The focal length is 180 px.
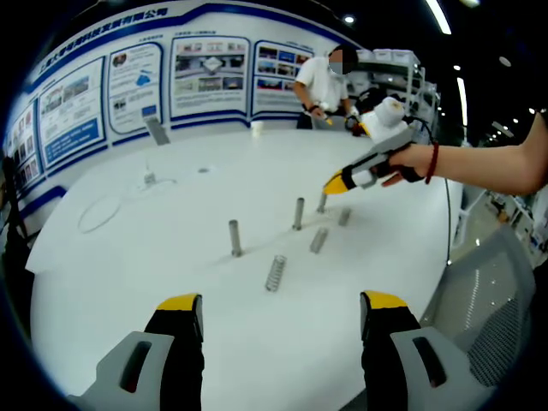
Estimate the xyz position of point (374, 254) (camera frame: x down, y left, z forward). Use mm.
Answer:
(73, -158, 262)

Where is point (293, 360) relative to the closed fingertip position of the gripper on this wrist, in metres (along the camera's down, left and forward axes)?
(0.091, -0.011, 0.019)

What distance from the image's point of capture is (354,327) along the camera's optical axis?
16.3 cm

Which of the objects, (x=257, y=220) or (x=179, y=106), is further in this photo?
(x=179, y=106)

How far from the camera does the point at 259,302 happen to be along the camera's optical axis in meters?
0.193

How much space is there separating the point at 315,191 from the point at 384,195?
209mm

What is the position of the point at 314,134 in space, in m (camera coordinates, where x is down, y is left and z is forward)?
(-0.506, -0.244, 1.134)

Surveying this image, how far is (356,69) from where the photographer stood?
2119 millimetres

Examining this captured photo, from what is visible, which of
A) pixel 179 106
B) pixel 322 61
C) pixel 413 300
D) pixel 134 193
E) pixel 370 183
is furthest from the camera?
pixel 179 106

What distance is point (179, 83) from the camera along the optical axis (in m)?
1.428

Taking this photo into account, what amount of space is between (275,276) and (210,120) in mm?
2190

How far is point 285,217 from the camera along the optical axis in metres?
0.338

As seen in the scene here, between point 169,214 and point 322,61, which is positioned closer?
point 169,214

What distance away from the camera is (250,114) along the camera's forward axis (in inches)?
83.27

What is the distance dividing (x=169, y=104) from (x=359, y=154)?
198.3 centimetres

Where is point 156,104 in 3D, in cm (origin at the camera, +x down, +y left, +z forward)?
(-117.1, 134.9, 141.4)

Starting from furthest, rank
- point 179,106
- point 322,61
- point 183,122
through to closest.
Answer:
1. point 183,122
2. point 179,106
3. point 322,61

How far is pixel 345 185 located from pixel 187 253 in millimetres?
273

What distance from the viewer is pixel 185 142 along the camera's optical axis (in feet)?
2.820

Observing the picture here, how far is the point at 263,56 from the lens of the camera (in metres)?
1.711

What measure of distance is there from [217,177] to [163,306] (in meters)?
0.428

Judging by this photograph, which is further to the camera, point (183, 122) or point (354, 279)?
point (183, 122)

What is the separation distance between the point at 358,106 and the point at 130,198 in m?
2.546

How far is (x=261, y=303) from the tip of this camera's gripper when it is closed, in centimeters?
9.5

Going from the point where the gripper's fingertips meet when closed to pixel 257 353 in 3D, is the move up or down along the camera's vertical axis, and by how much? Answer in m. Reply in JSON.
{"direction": "down", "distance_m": 0.085}

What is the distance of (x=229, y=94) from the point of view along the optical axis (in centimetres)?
182.3

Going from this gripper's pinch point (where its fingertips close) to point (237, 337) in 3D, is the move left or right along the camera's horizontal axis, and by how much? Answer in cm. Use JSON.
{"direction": "left", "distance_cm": 4.6}
